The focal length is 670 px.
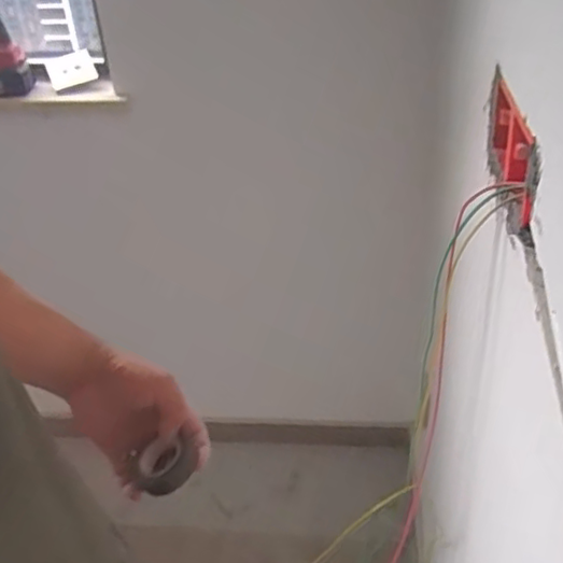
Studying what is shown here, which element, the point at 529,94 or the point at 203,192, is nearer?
the point at 529,94

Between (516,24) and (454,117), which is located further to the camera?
(454,117)

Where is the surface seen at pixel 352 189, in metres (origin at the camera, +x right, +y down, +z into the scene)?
(0.120, -0.154, 1.116)

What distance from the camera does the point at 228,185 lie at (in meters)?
1.274

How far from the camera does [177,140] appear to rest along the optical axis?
128.5cm

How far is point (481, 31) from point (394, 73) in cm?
17.7

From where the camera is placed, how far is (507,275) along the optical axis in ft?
2.443

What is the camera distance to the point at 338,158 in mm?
1086

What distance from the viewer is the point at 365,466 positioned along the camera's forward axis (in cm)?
160.6

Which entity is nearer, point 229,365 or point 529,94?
point 529,94

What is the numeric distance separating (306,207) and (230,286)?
301mm

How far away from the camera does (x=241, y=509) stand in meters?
1.543

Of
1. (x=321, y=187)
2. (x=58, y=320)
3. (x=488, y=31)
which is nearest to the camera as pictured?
(x=58, y=320)

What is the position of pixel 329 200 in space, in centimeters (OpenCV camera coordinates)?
(8.5, -14.2, 116.6)

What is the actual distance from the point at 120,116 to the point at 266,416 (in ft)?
2.363

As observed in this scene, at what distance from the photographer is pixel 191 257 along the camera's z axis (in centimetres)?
139.6

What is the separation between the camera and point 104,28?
3.957 feet

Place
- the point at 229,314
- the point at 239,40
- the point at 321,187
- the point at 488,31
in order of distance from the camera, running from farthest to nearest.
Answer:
1. the point at 229,314
2. the point at 321,187
3. the point at 239,40
4. the point at 488,31

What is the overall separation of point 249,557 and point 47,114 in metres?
1.008

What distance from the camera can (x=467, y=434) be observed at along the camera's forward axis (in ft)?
2.966

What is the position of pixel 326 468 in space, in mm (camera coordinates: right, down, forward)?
(110, 454, 1617)

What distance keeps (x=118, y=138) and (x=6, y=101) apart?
0.707ft

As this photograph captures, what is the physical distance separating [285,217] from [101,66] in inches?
18.76
